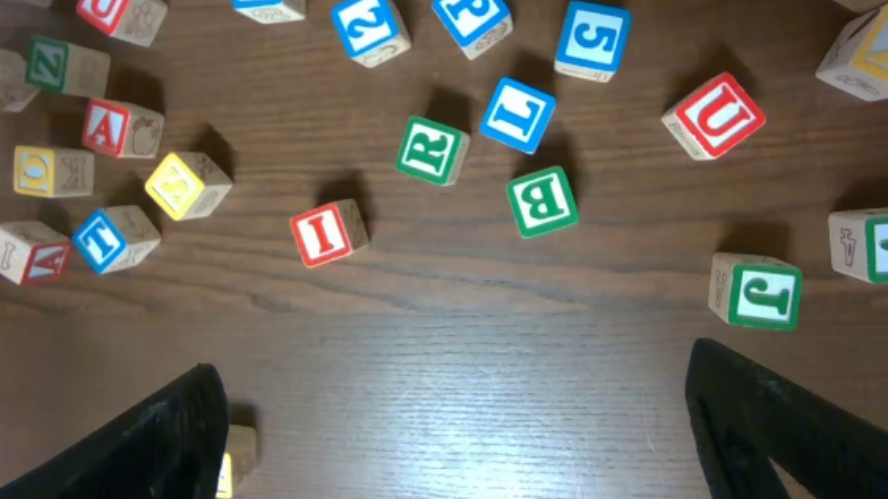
### A hand reaching in from which edge of the photo is more likely to knock the yellow-topped cube at (187, 185), right or left?
1: left 2: right
1: left

### To move the yellow-topped cube at (187, 185) toward the frame edge it is already nearest, should the wrist yaw left or right?
1: right 2: left
1: right

